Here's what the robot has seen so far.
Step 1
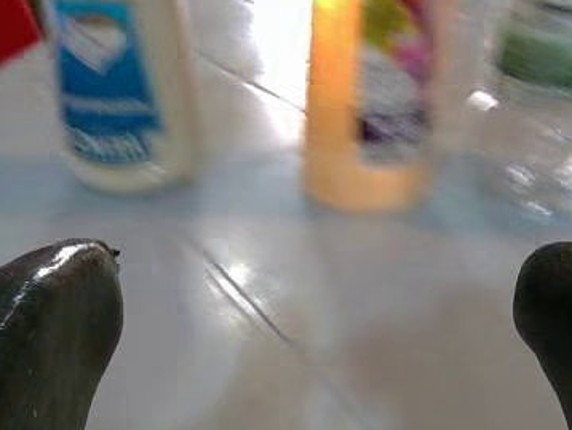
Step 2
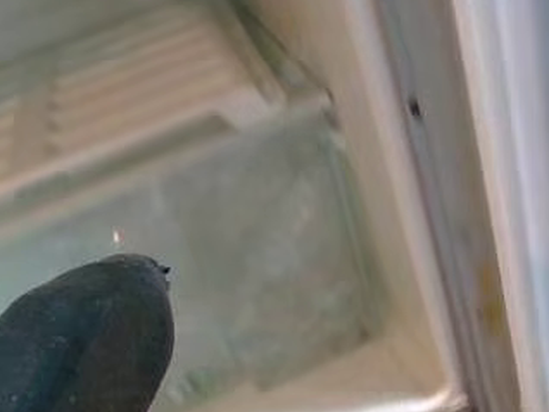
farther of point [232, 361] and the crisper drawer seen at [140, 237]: Point [232, 361].
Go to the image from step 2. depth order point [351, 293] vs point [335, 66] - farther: Point [351, 293].
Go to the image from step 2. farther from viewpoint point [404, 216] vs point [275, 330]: Point [275, 330].
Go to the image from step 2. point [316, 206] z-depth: 19 inches.
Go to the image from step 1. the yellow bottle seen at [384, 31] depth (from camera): 9 inches.
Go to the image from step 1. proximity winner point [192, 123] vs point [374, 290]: Point [374, 290].
